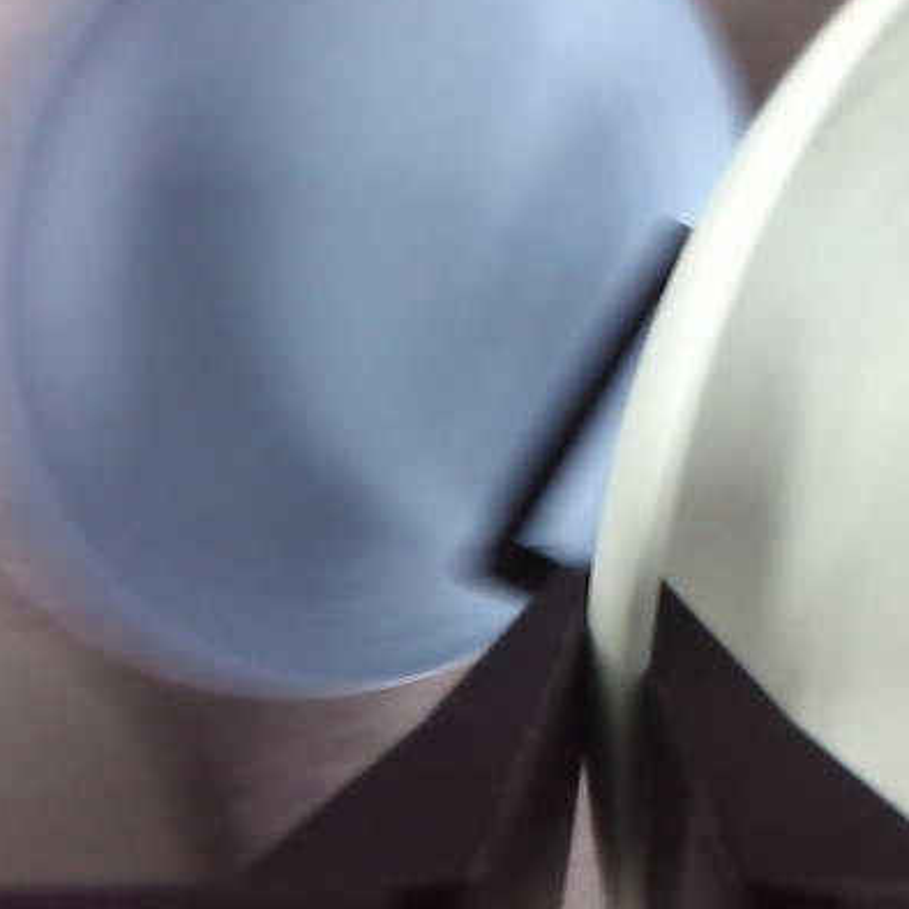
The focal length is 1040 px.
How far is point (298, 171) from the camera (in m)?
0.239
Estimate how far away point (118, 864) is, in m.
0.285
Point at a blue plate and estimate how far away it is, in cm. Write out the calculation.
Pixel: (361, 141)
Endpoints: (25, 115), (576, 373)
Size in pixels = sqrt((576 - 25)^2 + (373 - 115)^2) = 608 px
True size ≈ 14.9 cm
Distance = focal length * true size / size in pixels = 1040 * 14.9 / 608 = 25.5 cm
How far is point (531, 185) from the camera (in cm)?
27.6
